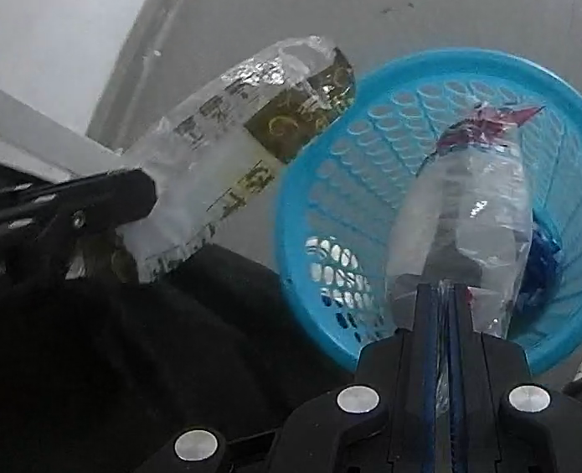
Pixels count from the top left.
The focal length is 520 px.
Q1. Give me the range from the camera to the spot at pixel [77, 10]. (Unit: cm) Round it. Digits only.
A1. 75

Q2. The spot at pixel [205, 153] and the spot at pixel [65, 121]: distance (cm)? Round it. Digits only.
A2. 70

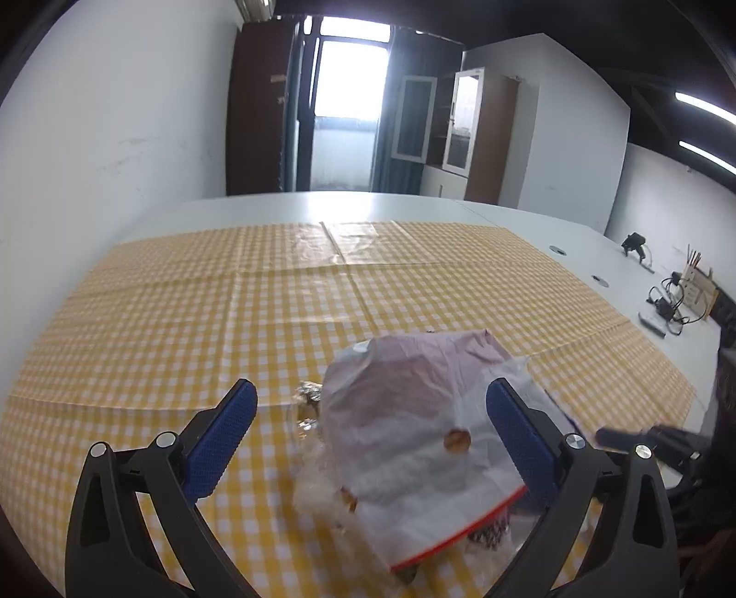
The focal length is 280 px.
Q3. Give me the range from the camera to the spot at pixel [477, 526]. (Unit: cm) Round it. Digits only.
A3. 11

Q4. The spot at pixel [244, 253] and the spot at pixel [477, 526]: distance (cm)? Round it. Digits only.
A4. 55

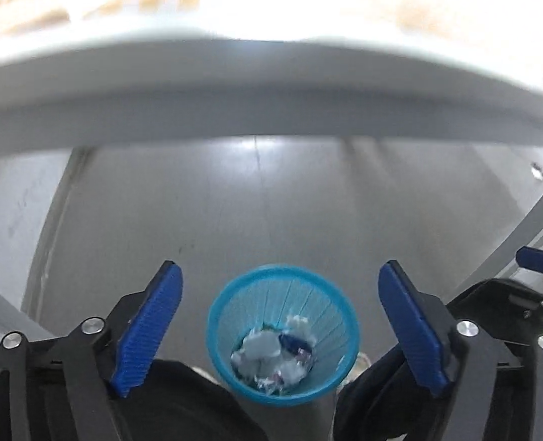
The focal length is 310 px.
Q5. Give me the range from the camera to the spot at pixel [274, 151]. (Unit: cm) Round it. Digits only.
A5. 123

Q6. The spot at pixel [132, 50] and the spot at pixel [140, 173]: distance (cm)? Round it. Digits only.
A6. 107

